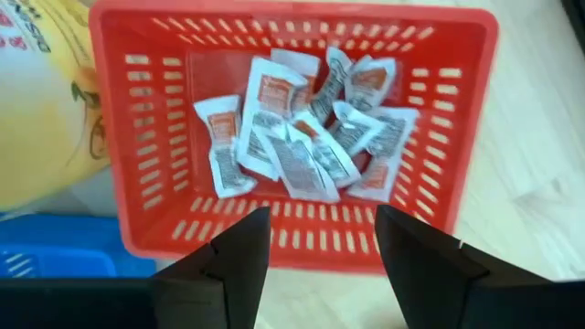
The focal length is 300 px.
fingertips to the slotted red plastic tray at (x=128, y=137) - 85 mm to the left / 21 mm up / 33 mm forward
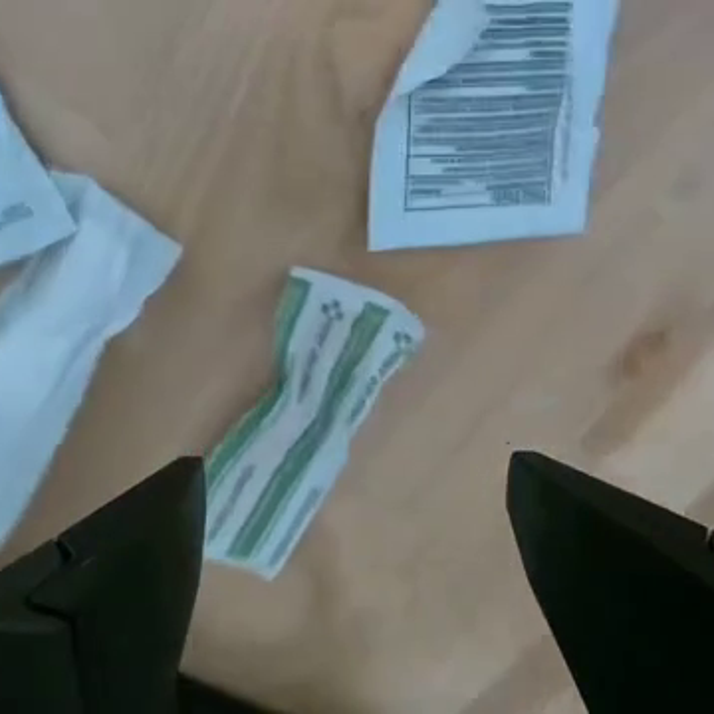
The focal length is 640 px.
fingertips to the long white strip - 70 mm to the left / 2 mm up / 34 mm forward
